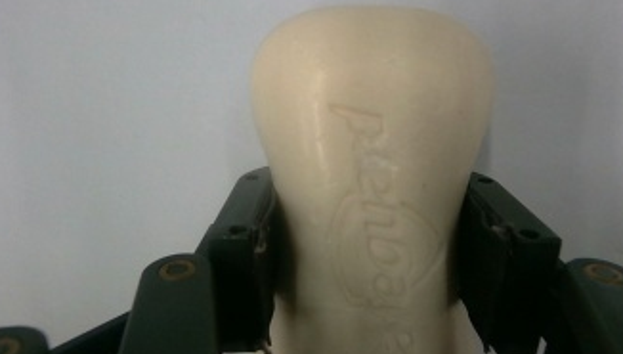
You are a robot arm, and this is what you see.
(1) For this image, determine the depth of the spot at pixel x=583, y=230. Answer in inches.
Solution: Estimated at 4.8 in.
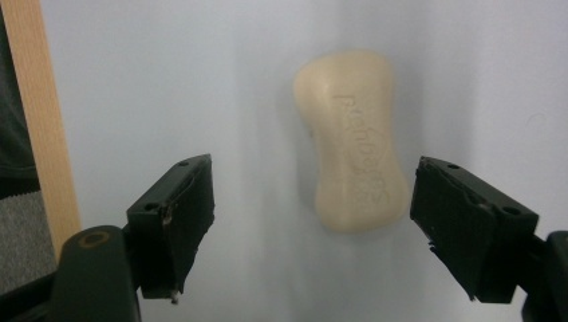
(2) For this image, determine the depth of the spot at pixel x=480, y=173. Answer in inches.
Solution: Estimated at 7.2 in.
